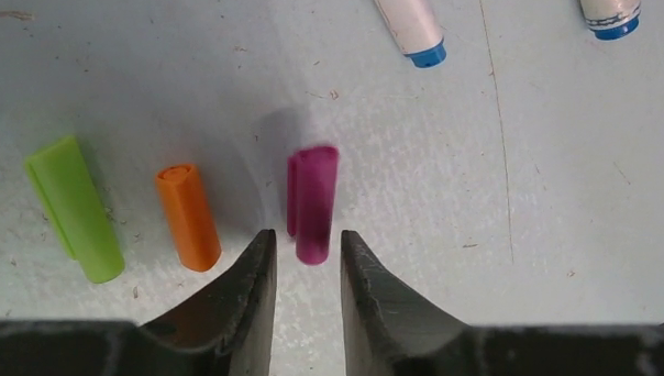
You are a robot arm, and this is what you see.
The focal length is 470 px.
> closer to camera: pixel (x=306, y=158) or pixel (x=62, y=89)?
pixel (x=62, y=89)
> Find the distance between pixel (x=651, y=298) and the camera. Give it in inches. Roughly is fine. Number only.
10
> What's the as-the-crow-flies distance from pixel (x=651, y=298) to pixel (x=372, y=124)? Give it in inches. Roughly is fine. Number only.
8
